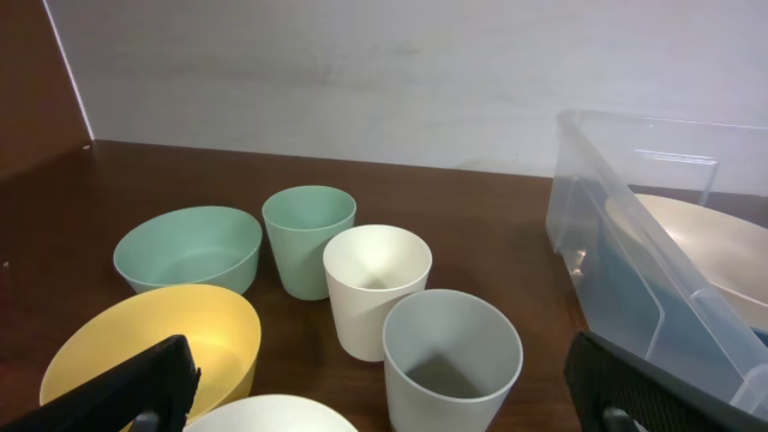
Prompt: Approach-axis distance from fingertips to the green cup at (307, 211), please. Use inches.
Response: 10.4 in

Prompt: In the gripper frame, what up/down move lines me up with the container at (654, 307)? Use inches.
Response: down: 2.7 in

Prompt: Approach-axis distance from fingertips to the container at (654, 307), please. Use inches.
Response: 4.0 in

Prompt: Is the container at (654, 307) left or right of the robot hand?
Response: right

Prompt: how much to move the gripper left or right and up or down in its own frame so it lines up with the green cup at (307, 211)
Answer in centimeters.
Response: left: 7.4 cm / down: 8.7 cm

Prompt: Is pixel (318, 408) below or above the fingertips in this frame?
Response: below

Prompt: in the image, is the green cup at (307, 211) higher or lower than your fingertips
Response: higher

